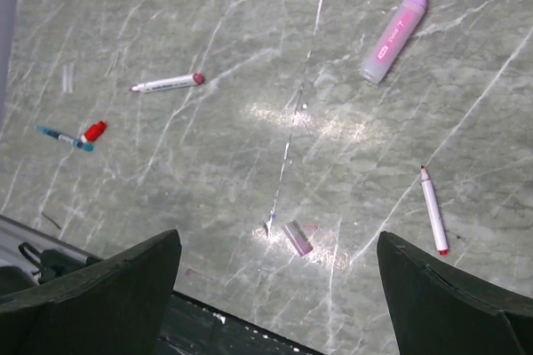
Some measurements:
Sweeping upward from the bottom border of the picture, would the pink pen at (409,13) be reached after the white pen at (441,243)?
Yes.
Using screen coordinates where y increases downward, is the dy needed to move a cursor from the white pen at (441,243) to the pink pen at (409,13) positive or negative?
Negative.
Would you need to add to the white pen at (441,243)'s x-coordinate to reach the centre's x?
No.
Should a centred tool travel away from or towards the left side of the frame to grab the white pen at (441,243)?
Away from.
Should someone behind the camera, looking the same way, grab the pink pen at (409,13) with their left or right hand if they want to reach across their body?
Left.
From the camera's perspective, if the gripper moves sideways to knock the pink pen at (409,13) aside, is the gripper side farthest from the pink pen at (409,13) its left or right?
Left.
